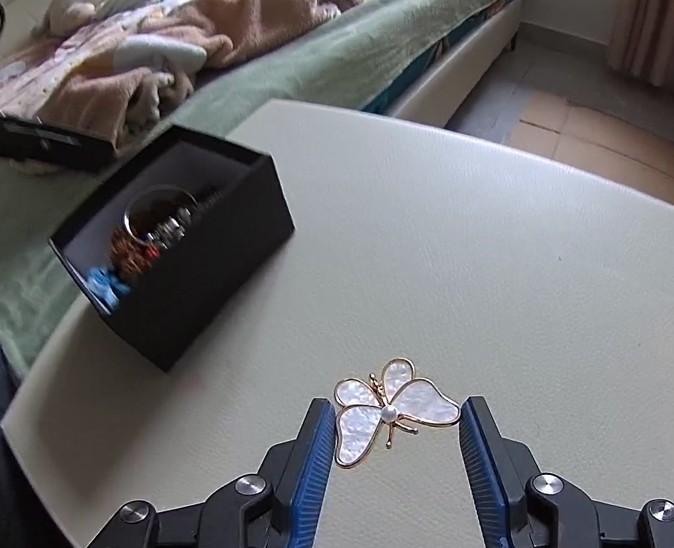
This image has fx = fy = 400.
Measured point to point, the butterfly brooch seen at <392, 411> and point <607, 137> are 1155 mm apart.
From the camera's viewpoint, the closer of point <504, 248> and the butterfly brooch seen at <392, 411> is the butterfly brooch seen at <392, 411>.
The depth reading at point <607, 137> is 917 mm.
